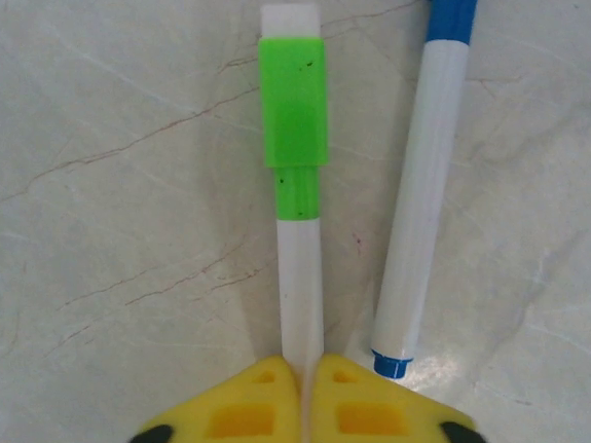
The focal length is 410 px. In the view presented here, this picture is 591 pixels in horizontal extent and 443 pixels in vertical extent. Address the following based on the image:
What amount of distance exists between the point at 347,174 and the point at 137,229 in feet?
0.156

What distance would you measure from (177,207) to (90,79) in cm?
3.1

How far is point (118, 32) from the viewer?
82 millimetres

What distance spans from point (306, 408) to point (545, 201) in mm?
75

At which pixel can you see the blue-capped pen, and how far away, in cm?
[426,185], 8.4 cm

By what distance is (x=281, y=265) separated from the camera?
8.6 centimetres

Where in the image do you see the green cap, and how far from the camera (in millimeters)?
(294, 103), 78 millimeters

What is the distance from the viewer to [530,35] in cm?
9.2

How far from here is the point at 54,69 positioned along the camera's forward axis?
0.269 ft

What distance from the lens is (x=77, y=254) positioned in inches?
3.41

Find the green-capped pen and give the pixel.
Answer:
(299, 278)

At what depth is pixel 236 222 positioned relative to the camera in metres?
0.089

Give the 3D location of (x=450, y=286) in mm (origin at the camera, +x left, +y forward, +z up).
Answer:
(-38, 97, -16)

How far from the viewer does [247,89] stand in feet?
0.283

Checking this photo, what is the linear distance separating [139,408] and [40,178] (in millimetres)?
55

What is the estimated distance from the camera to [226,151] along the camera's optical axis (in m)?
0.087

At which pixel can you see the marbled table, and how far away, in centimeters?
(113, 237), 8.7 centimeters

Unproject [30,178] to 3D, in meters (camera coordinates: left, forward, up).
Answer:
(0.055, 0.084, 0.009)
